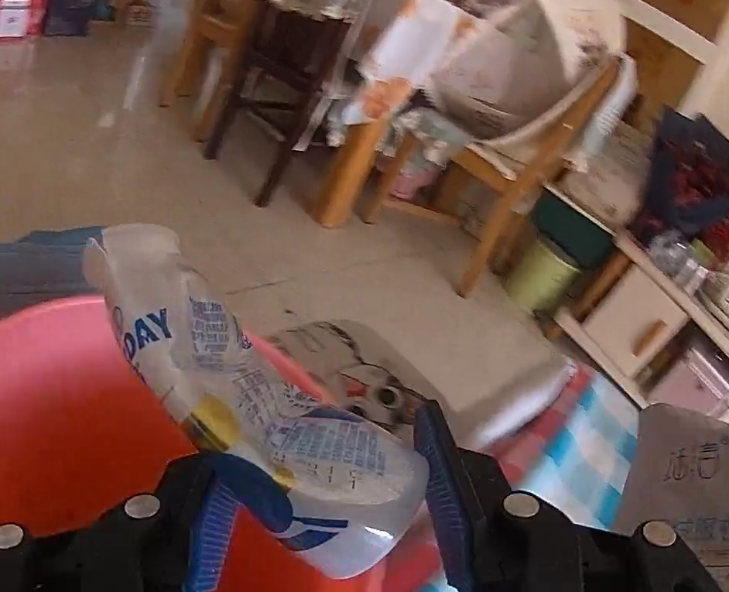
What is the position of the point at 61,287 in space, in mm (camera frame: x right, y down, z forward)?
(-212, -6, 284)

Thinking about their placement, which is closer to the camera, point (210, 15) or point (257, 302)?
point (257, 302)

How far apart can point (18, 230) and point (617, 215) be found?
176.0 cm

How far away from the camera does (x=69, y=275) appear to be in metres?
0.290

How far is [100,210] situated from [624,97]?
1.539 metres

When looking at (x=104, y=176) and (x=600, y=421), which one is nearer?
(x=600, y=421)

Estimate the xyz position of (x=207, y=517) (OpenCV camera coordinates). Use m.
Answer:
(-0.028, 0.041, 0.077)

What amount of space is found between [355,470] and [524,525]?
0.037m

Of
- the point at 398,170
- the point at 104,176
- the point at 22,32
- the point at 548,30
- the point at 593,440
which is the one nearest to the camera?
the point at 593,440

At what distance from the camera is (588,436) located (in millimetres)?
413

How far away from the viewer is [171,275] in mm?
94

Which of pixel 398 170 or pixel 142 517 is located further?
pixel 398 170

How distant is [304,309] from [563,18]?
3.395 feet

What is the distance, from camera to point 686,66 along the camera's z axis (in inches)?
50.42

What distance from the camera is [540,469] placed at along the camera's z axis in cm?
33.1

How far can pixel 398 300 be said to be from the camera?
1.347m

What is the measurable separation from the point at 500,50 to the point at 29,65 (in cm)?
201.8

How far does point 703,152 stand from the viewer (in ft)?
4.061

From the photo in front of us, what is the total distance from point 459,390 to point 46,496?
1.046 metres

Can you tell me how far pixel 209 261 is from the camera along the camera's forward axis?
1117 millimetres

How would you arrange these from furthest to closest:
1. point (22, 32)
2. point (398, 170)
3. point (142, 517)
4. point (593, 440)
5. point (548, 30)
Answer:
1. point (22, 32)
2. point (398, 170)
3. point (548, 30)
4. point (593, 440)
5. point (142, 517)

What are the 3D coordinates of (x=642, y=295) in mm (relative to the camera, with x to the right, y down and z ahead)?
(878, -2, 1311)

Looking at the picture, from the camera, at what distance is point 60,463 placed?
0.706 ft
